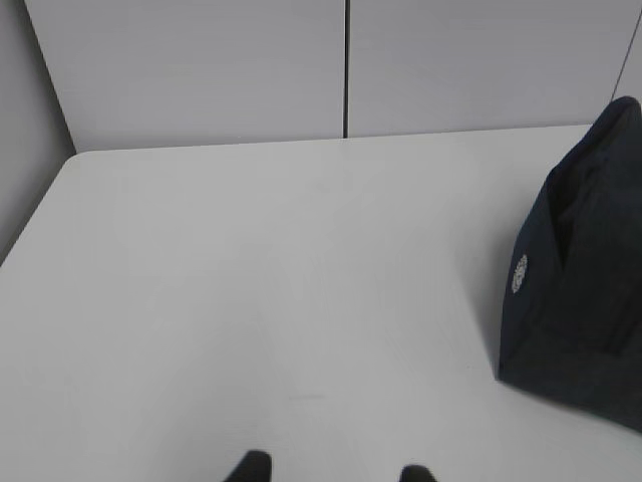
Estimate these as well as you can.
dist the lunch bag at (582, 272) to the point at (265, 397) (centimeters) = 24.9
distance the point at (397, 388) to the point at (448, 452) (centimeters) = 6.0
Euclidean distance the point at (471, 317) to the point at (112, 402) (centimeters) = 31.2
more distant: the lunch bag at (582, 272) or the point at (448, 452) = point at (448, 452)
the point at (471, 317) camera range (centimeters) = 45.0
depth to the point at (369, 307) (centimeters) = 45.9
